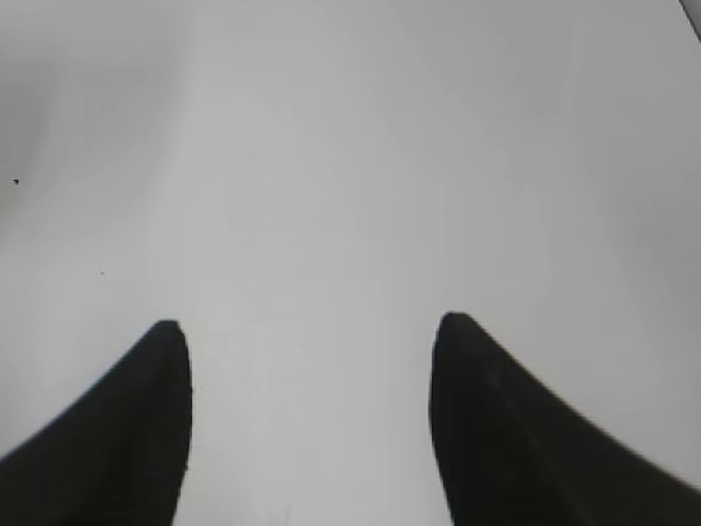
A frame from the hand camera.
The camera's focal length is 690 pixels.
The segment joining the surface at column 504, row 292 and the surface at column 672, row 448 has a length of 0.112 m.
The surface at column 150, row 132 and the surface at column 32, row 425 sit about 0.199 m from each other.
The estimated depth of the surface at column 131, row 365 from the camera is 0.099 m.
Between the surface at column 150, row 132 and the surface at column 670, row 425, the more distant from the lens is the surface at column 150, row 132.
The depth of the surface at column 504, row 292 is 0.397 m.
